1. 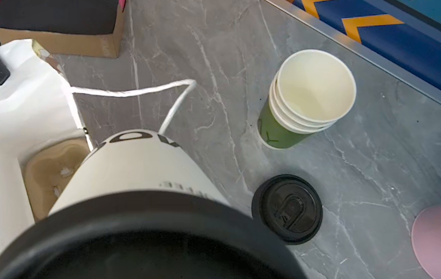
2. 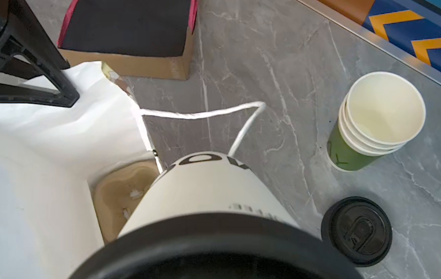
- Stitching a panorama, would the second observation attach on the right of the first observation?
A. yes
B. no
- B. no
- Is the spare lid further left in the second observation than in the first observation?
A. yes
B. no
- B. no
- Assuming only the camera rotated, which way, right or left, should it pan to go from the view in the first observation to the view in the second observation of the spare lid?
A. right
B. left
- B. left
